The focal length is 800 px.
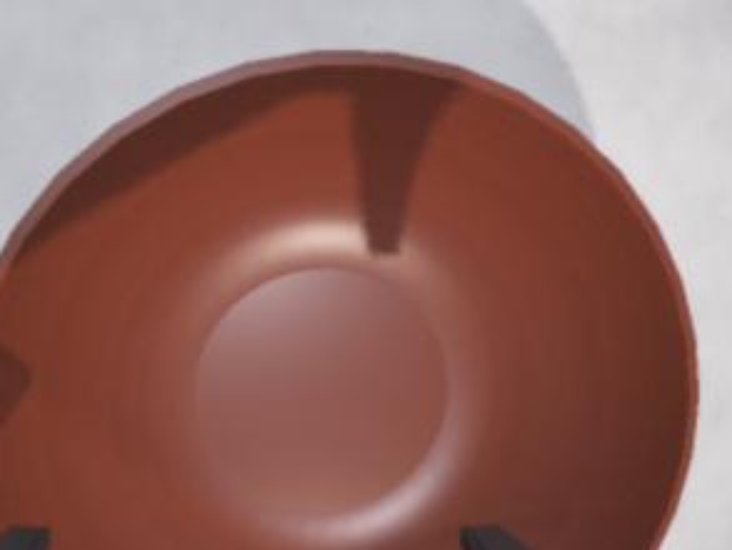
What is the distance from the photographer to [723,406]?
24.2 cm

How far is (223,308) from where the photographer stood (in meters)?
0.20

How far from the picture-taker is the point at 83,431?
188 mm

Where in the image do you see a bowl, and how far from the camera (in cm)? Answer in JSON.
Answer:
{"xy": [331, 341], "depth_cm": 21.1}

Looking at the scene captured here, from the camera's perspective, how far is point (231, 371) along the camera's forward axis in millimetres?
207

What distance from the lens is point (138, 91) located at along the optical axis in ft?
0.65

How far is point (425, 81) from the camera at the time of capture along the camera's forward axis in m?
0.16
